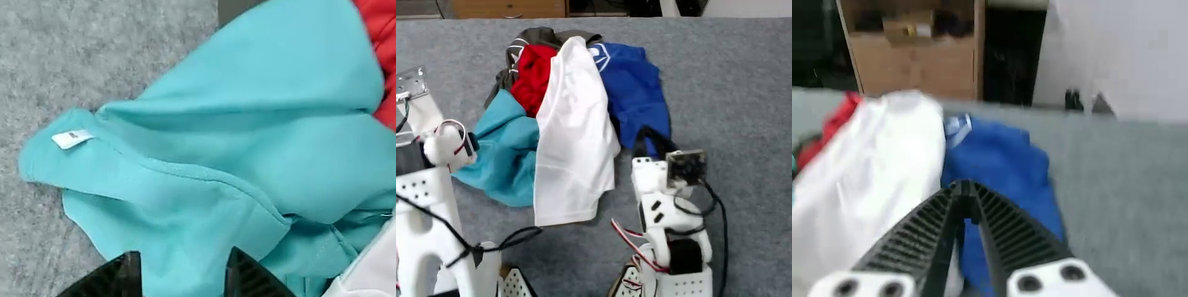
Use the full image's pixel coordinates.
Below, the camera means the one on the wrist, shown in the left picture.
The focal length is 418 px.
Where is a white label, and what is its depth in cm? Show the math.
Location: (71, 140)
Edge pixels: (56, 144), (86, 131)
Size in the image = √((86 − 56)² + (144 − 131)²) = 33 px
Real size ≈ 1.5 cm
Depth = focal length × real size ÷ size in the image = 418 × 1.5 ÷ 33 = 19.0 cm
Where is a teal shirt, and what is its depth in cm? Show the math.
Location: (241, 155)
Edge pixels: (103, 256), (380, 101)
Size in the image = √((380 − 103)² + (256 − 101)²) = 317 px
Real size ≈ 14.6 cm
Depth = focal length × real size ÷ size in the image = 418 × 14.6 ÷ 317 = 19.3 cm
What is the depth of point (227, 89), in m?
0.19
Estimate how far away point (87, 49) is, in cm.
24.7
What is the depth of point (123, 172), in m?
0.18
